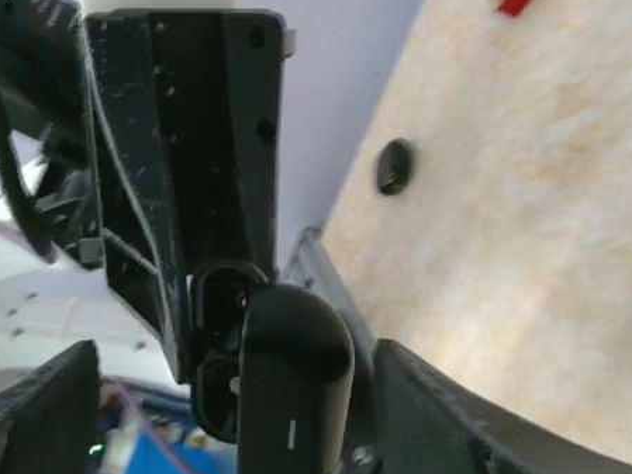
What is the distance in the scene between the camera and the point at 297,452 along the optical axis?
154 mm

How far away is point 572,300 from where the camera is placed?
0.352m

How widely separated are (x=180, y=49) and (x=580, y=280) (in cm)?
25.7

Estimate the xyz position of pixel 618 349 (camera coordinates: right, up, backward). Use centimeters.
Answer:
(14.9, -5.6, -31.3)

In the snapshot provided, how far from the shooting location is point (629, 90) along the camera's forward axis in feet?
1.186

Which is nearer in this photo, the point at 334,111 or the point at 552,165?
the point at 552,165

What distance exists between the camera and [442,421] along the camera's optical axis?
96 mm

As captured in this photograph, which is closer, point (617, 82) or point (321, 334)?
point (321, 334)

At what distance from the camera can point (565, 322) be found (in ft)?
1.152

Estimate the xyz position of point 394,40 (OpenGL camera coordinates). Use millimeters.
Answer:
(91, 234, -749)

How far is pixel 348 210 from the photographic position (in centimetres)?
71.3

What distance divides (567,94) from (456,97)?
0.146 metres

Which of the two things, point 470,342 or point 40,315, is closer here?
point 470,342

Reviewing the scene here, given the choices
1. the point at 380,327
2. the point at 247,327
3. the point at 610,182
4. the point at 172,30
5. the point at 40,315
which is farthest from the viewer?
the point at 380,327

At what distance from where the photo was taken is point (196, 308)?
6.87 inches

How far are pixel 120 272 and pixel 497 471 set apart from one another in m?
0.176

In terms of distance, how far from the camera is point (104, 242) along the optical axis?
8.68 inches

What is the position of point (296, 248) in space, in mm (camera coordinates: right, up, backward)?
(-29, -16, -834)

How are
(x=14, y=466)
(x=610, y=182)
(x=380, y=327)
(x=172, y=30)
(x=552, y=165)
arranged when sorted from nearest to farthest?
(x=14, y=466) → (x=172, y=30) → (x=610, y=182) → (x=552, y=165) → (x=380, y=327)

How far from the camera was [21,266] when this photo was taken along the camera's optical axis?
1.243ft

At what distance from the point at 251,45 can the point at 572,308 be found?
0.240 meters

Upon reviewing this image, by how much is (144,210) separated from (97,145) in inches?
1.40

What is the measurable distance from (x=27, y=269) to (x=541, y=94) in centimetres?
36.5
